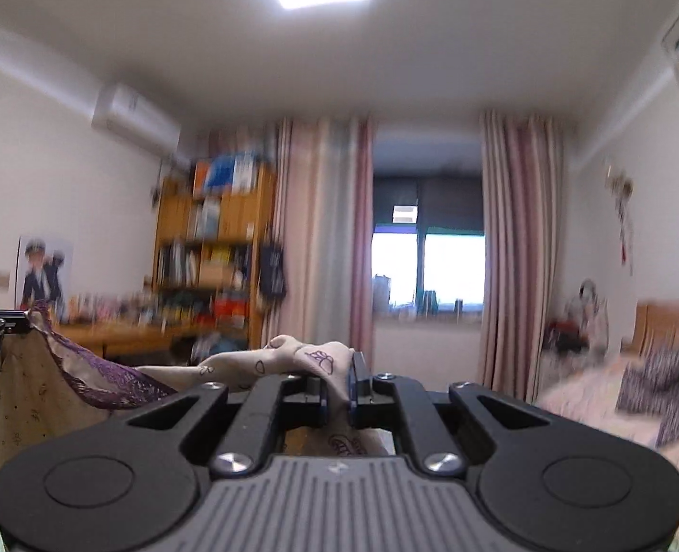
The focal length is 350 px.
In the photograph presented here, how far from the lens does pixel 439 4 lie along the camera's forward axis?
154.0cm

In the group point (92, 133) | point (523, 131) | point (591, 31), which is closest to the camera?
point (591, 31)

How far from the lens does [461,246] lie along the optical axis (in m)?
3.402

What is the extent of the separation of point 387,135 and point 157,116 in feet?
6.438

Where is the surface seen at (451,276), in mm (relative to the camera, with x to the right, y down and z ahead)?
(1081, 2, 3361)

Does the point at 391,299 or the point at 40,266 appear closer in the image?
the point at 40,266

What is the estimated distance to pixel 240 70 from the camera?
90.56 inches

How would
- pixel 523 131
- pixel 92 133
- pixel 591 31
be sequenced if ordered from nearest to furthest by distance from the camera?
pixel 591 31, pixel 92 133, pixel 523 131

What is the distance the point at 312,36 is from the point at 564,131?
2.231m

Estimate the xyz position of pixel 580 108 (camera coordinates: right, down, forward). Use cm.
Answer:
(196.6, -136.3, 219.2)

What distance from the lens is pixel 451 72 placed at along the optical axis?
7.168ft

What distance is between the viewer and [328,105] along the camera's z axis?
280.8 centimetres

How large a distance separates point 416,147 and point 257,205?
1510mm

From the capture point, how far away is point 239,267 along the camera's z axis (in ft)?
8.972

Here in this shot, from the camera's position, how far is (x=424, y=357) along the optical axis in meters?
2.670

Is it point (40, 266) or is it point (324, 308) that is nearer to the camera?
point (40, 266)

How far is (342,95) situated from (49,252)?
97.31 inches

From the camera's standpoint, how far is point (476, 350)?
101.51 inches

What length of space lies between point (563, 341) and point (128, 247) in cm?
335.0

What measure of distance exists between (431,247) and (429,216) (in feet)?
1.052

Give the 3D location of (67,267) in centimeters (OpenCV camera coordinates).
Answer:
(-181.3, -5.3, 188.0)

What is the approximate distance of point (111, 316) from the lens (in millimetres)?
2231

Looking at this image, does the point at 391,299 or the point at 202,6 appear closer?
the point at 202,6
